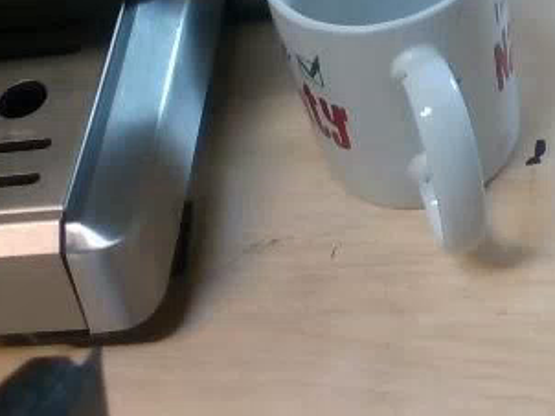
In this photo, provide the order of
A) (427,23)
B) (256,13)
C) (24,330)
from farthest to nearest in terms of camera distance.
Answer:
(256,13)
(24,330)
(427,23)

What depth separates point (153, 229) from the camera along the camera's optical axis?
1.293 ft

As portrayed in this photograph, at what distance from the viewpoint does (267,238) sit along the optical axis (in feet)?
1.401

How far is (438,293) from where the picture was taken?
1.286 ft

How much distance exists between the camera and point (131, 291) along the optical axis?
1.280 feet

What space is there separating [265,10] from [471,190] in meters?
0.182

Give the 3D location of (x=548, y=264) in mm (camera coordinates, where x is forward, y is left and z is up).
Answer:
(388, -95, -20)

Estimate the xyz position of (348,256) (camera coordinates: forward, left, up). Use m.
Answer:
(0.412, -0.026, -0.018)

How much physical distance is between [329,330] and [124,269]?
7.3 centimetres

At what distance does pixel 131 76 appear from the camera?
1.377 feet

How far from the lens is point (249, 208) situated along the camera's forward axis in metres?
0.439

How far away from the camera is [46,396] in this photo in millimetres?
101

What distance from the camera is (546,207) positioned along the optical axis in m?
0.404

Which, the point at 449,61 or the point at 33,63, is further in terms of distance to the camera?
the point at 33,63

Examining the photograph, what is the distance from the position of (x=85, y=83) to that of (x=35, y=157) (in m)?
0.036

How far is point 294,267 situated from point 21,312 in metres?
0.096

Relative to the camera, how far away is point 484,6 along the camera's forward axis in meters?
0.358

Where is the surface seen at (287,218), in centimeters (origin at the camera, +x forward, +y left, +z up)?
(43.1, -0.4, -0.4)

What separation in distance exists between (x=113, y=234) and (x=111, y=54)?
82 mm

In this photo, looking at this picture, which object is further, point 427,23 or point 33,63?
point 33,63

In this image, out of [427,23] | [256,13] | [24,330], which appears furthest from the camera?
[256,13]

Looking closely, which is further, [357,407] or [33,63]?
[33,63]

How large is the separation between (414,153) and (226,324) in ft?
0.298
